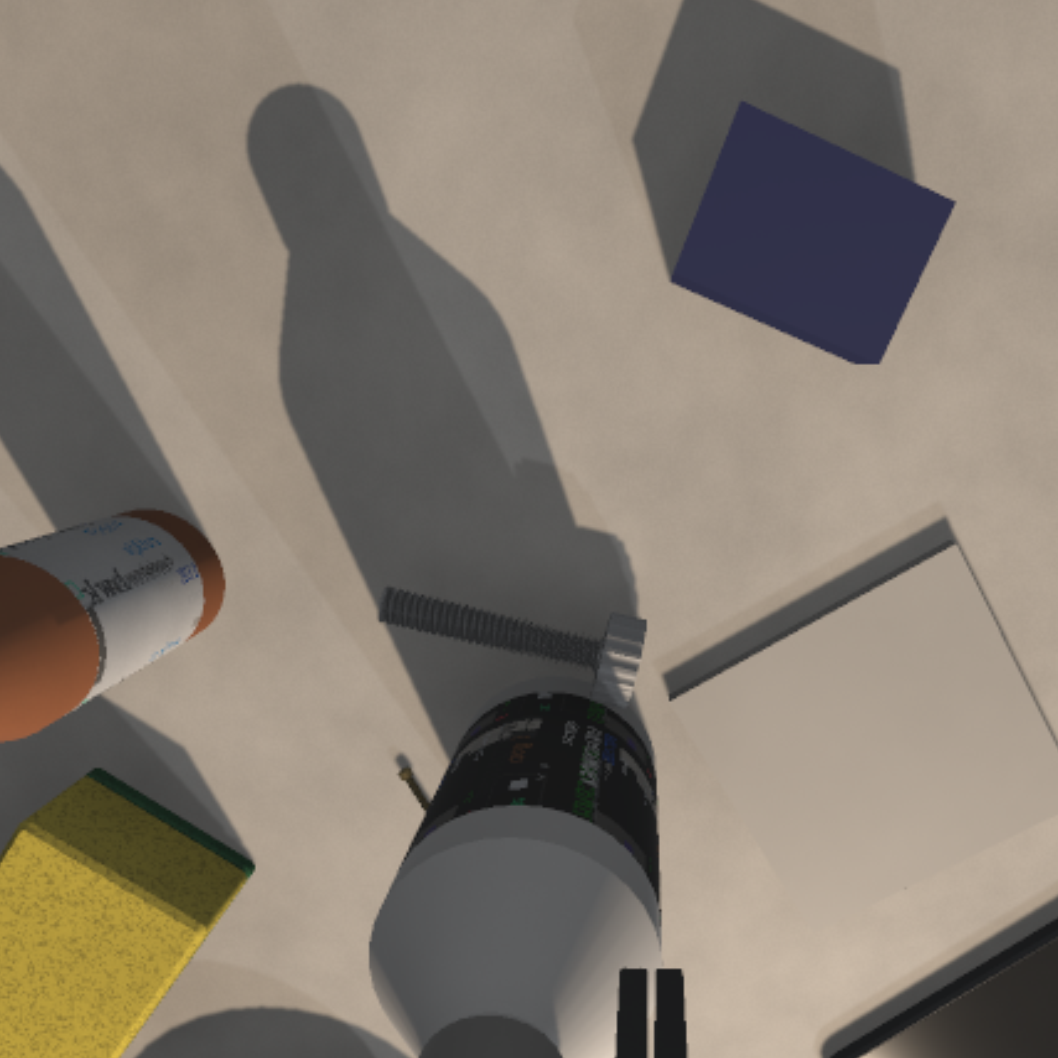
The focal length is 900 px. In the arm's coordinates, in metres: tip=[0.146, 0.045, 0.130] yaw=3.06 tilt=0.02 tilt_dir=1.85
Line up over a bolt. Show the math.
Bolt: at (474, 625)
Spot straight below the gripper: (646, 627)
Offset right in the image ≈ -0.053 m
Offset up in the image ≈ 0.007 m
Image right, in the arm's axes = (cos(yaw), sin(yaw)) = (cos(3.06), sin(3.06)) = (-0.997, 0.082)
Image up, in the arm's axes = (-sin(yaw), cos(yaw)) = (-0.082, -0.997)
Move = offset right × image right + offset up × image up = -0.053 × (-0.997, 0.082) + 0.007 × (-0.082, -0.997) = (0.052, -0.011) m
Goal = tip + move = (0.146, 0.045) + (0.052, -0.011) = (0.198, 0.034) m
Length of the move = √(0.052² + (-0.011)²) = 0.053 m
Lined up to begin with (within 0.02 m)? 0.053 ≥ 0.02, so no
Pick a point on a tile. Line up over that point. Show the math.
Tile: at (878, 739)
Spot straight below the gripper: (646, 627)
Offset right in the image ≈ 0.077 m
Offset up in the image ≈ -0.037 m
Image right, in the arm's axes = (cos(yaw), sin(yaw)) = (cos(3.06), sin(3.06)) = (-0.997, 0.082)
Image up, in the arm's axes = (-sin(yaw), cos(yaw)) = (-0.082, -0.997)
Move = offset right × image right + offset up × image up = 0.077 × (-0.997, 0.082) + (-0.037) × (-0.082, -0.997) = (-0.074, 0.043) m
Goal = tip + move = (0.146, 0.045) + (-0.074, 0.043) = (0.072, 0.088) m
Length of the move = √((-0.074)² + 0.043²) = 0.086 m
Lined up to begin with (within 0.02 m)? 0.086 ≥ 0.02, so no
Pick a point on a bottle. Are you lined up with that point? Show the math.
Bottle: at (519, 927)
Spot straight below the gripper: (646, 627)
Offset right in the image ≈ -0.027 m
Offset up in the image ≈ -0.028 m
Image right, in the arm's axes = (cos(yaw), sin(yaw)) = (cos(3.06), sin(3.06)) = (-0.997, 0.082)
Image up, in the arm's axes = (-sin(yaw), cos(yaw)) = (-0.082, -0.997)
Move = offset right × image right + offset up × image up = -0.027 × (-0.997, 0.082) + (-0.028) × (-0.082, -0.997) = (0.029, 0.026) m
Goal = tip + move = (0.146, 0.045) + (0.029, 0.026) = (0.175, 0.071) m
Length of the move = √(0.029² + 0.026²) = 0.039 m
Lined up (within 0.02 m)? 0.039 ≥ 0.02, so no
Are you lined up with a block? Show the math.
Block: at (808, 239)
Spot straight below the gripper: (646, 627)
Offset right in the image ≈ 0.042 m
Offset up in the image ≈ 0.114 m
Image right, in the arm's axes = (cos(yaw), sin(yaw)) = (cos(3.06), sin(3.06)) = (-0.997, 0.082)
Image up, in the arm's axes = (-sin(yaw), cos(yaw)) = (-0.082, -0.997)
Move = offset right × image right + offset up × image up = 0.042 × (-0.997, 0.082) + 0.114 × (-0.082, -0.997) = (-0.051, -0.110) m
Goal = tip + move = (0.146, 0.045) + (-0.051, -0.110) = (0.095, -0.065) m
Length of the move = √((-0.051)² + (-0.110)²) = 0.121 m
Lined up (within 0.02 m)? 0.121 ≥ 0.02, so no
